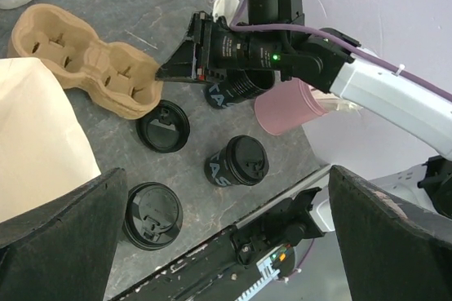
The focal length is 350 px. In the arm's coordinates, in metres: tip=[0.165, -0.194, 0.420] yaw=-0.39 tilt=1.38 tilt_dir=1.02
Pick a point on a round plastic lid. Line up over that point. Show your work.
Round plastic lid: pixel (152, 225)
Where the gripper would land: (21, 257)
Error right in the image: about 0.127 m
Error up in the image: about 0.039 m
Image right, in the arm's axes = (cos(yaw), sin(yaw)) = (cos(-0.39), sin(-0.39)) = (0.925, -0.380)
Image up, in the arm's axes = (-sin(yaw), cos(yaw)) = (0.380, 0.925)
Move = error right * image right + error up * image up = 0.127 * (0.925, -0.380) + 0.039 * (0.380, 0.925) = (0.132, -0.012) m
Target = tip + move = (0.165, -0.194) + (0.132, -0.012) = (0.297, -0.206) m
Length of the move = sqrt(0.132^2 + (-0.012)^2) = 0.133 m
Lined up before the move (within 0.02 m)? 0.133 >= 0.02, so no
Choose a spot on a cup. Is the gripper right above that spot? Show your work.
Cup: pixel (236, 166)
Where the gripper would land: (21, 257)
Error right in the image: about 0.271 m
Error up in the image: about 0.151 m
Image right, in the arm's axes = (cos(yaw), sin(yaw)) = (cos(-0.39), sin(-0.39)) = (0.925, -0.380)
Image up, in the arm's axes = (-sin(yaw), cos(yaw)) = (0.380, 0.925)
Move = error right * image right + error up * image up = 0.271 * (0.925, -0.380) + 0.151 * (0.380, 0.925) = (0.308, 0.037) m
Target = tip + move = (0.165, -0.194) + (0.308, 0.037) = (0.473, -0.157) m
Length of the move = sqrt(0.308^2 + 0.037^2) = 0.310 m
Lined up (within 0.02 m)? 0.310 >= 0.02, so no
